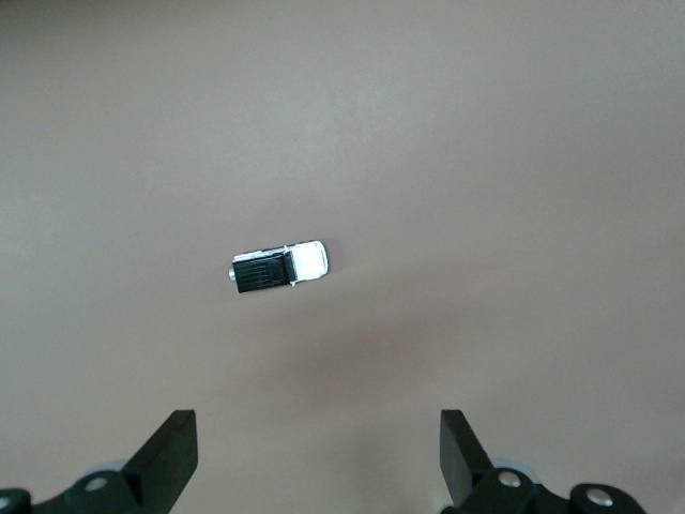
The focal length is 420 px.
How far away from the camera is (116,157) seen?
1.853ft

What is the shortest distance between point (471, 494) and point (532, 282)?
1.762 ft

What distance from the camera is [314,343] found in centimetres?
60.9

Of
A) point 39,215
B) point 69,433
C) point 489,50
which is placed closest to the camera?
point 489,50

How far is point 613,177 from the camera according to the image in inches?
22.29

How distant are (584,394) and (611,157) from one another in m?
0.347

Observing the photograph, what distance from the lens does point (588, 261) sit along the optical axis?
1.923 ft

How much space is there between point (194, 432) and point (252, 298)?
16.67 inches

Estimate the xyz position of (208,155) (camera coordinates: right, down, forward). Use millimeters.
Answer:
(-188, -144, 564)

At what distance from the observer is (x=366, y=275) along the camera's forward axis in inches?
23.31

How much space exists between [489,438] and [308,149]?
0.507 metres

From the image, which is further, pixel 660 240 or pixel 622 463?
pixel 622 463

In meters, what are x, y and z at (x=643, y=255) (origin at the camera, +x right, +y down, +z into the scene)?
(0.423, -0.009, 0.584)

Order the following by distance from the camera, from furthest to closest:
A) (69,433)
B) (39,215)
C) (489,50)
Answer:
(69,433), (39,215), (489,50)

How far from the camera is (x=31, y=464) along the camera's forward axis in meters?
0.643

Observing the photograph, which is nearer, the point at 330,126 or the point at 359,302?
the point at 330,126

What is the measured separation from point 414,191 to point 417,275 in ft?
0.390

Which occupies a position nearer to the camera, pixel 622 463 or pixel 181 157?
pixel 181 157

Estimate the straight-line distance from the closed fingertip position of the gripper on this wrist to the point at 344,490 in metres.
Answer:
0.570

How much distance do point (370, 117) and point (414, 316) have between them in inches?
11.19

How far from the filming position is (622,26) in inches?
21.03

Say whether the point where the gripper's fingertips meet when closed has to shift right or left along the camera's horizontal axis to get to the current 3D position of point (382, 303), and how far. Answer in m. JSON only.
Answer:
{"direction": "right", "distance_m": 0.063}

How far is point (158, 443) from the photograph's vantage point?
12.4cm

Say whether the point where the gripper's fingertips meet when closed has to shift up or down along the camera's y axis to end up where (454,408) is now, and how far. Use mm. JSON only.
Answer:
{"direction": "down", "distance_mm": 159}

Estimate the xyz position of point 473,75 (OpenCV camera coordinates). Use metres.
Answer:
(0.169, -0.246, 0.545)

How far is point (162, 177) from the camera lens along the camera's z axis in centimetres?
56.9

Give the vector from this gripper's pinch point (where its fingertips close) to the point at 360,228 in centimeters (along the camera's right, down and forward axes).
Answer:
(3.0, -10.8, 41.6)
